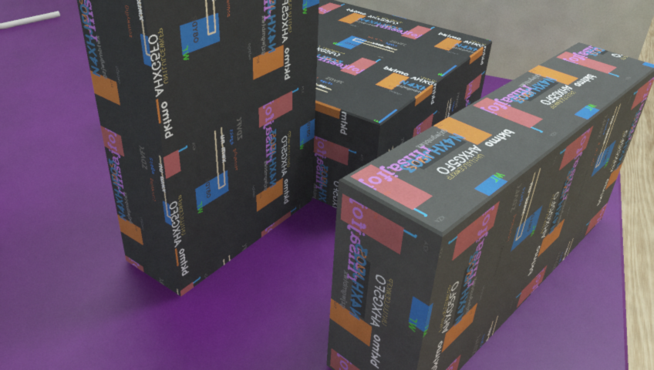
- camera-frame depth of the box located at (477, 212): 18.4 centimetres.
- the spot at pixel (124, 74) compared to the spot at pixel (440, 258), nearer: The spot at pixel (440, 258).
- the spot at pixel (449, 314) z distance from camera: 20.5 centimetres.
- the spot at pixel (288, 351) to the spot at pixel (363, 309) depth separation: 3.8 centimetres.
